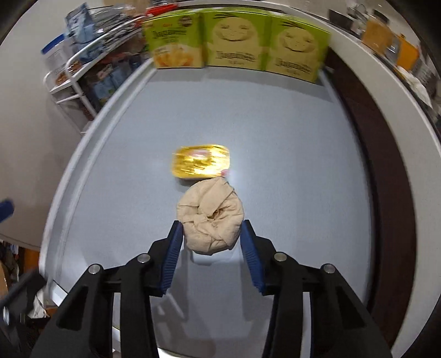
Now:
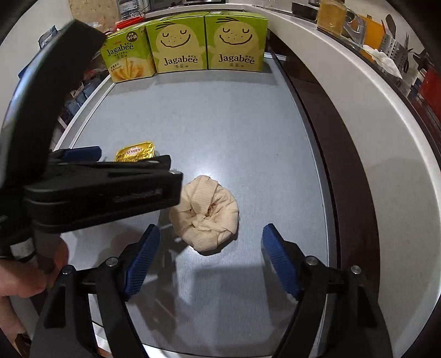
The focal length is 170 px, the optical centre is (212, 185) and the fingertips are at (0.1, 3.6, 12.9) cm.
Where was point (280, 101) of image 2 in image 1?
[332, 119]
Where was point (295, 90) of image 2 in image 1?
[348, 109]
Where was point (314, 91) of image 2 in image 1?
[367, 115]
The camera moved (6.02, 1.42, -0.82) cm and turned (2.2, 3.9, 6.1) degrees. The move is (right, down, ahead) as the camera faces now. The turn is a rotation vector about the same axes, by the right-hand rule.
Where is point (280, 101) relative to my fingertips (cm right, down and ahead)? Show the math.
In image 1: (332, 119)
Lens distortion: too large to triangulate
Depth ≈ 21.6 cm
Right of the camera ≈ 10.2 cm
Down from the camera ≈ -12.5 cm
From the fingertips = (right, down, depth) − fingertips = (10.2, -12.5, 21.6) − (0.1, 3.6, 12.9) = (10.1, -16.1, 8.7) cm
Would the fingertips close on that exact spot? no
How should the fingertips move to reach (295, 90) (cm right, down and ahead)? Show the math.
In image 1: (348, 109)
Lens distortion: too large to triangulate
Depth ≈ 22.5 cm
Right of the camera ≈ 13.8 cm
Down from the camera ≈ -15.8 cm
From the fingertips = (right, down, depth) − fingertips = (13.8, -15.8, 22.5) − (0.1, 3.6, 12.9) = (13.7, -19.4, 9.6) cm
Would the fingertips close on that exact spot? no
